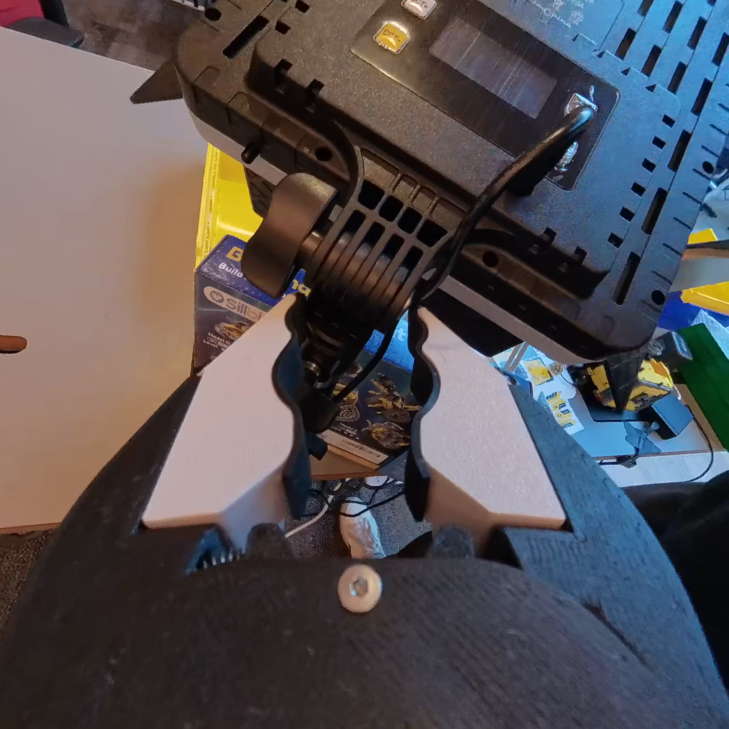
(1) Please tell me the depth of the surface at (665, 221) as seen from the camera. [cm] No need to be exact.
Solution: 14
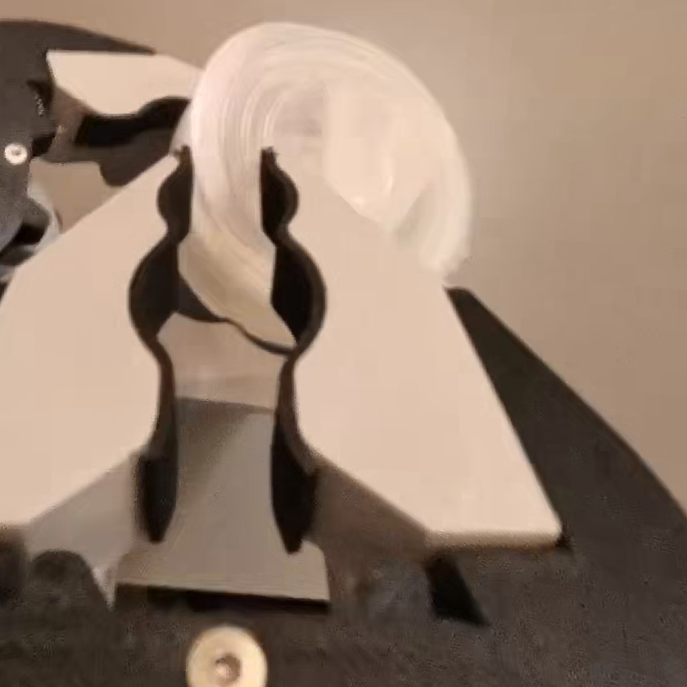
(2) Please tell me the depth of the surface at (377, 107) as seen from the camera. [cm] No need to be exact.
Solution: 18
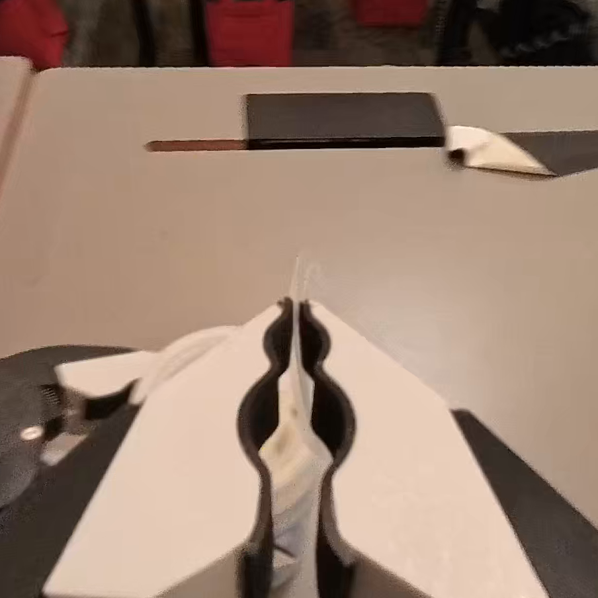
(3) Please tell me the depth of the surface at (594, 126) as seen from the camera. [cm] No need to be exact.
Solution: 72
